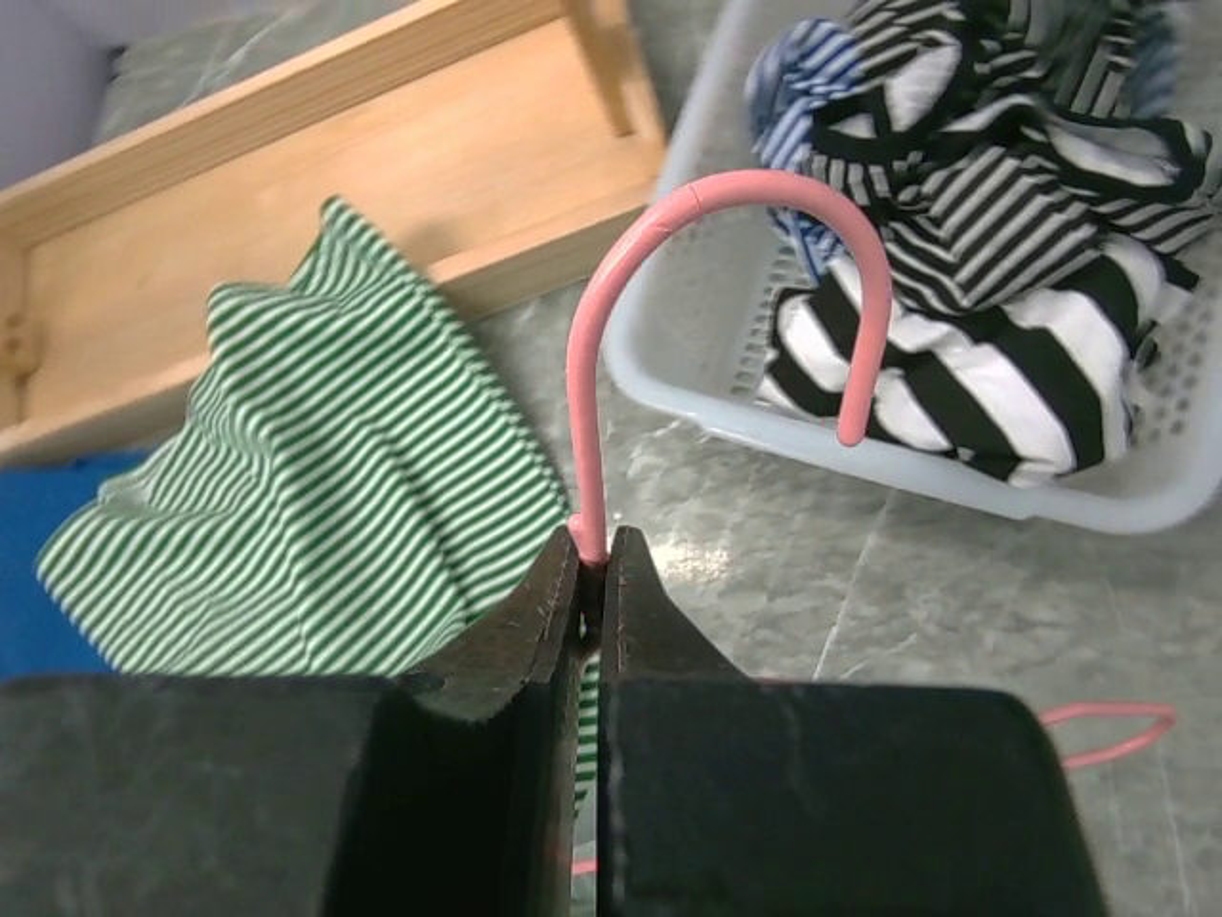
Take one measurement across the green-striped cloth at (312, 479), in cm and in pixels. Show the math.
Physical span: about 31.1 cm
Edges: (99, 649), (477, 350)
Apparent span = sqrt((477 - 99)^2 + (649 - 350)^2) = 482 px
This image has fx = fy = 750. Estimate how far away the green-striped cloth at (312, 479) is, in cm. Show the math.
Distance from the camera = focal length * physical span / apparent span = 750 * 31.1 / 482 = 48.4 cm
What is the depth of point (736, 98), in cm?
40.9
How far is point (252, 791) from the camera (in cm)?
3.1
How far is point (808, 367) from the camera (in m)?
0.36
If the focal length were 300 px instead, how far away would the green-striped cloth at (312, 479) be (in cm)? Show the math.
Distance from the camera = focal length * physical span / apparent span = 300 * 31.1 / 482 = 19.4 cm
